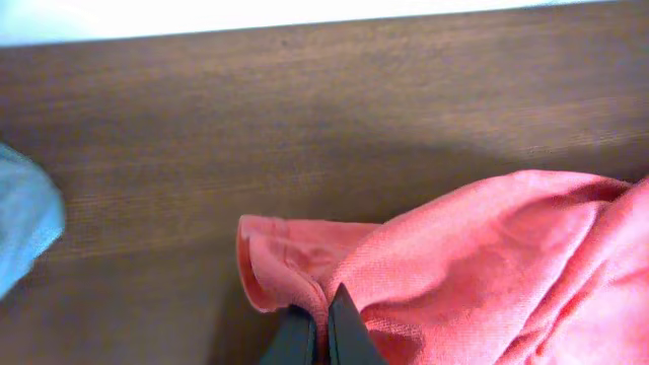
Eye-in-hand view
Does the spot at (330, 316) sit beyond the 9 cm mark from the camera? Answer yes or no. no
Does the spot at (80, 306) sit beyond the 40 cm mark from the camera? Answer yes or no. no
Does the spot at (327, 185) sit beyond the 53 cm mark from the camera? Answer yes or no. no
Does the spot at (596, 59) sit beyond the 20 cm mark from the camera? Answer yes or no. yes
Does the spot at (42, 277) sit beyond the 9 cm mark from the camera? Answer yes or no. yes
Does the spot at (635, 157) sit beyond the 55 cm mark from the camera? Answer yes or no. no
